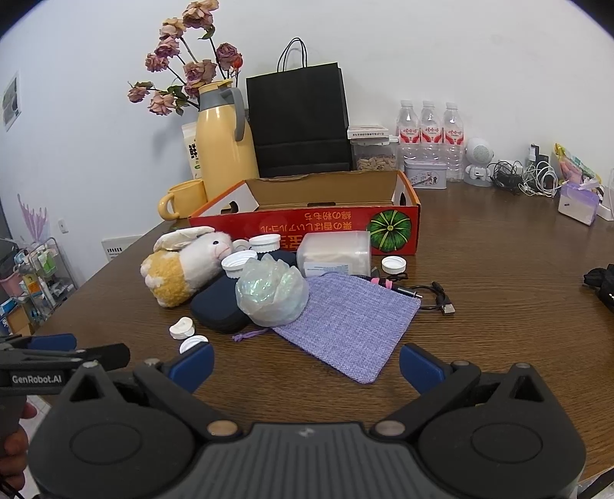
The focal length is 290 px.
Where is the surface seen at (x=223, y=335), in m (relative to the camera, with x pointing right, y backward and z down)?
(-0.085, -0.274, 0.059)

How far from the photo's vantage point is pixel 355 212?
0.346m

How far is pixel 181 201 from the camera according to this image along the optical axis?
0.625 meters

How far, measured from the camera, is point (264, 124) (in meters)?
0.662

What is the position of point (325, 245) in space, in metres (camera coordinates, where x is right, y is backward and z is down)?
(0.020, -0.328, -0.036)

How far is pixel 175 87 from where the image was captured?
60.3 centimetres

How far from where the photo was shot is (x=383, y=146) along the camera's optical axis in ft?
2.004

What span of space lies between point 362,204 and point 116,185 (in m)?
1.040

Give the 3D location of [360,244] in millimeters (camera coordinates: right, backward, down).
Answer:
(59, -319, -37)

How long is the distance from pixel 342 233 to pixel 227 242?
14.0 cm

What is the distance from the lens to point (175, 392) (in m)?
0.069

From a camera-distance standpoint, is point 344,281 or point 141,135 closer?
point 344,281

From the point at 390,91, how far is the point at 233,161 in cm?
46.2

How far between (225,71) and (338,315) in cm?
67.2

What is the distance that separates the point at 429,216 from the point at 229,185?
434mm

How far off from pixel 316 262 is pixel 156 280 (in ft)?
0.607

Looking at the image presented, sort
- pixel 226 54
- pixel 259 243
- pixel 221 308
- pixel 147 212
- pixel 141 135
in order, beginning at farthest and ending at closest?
pixel 147 212, pixel 141 135, pixel 226 54, pixel 259 243, pixel 221 308

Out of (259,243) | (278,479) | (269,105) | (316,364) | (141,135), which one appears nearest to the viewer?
(278,479)

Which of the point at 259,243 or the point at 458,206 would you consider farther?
the point at 458,206

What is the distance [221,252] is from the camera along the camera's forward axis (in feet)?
1.051

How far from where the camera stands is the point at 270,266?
0.236m

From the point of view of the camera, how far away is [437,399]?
2.61 inches

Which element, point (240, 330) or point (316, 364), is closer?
point (316, 364)
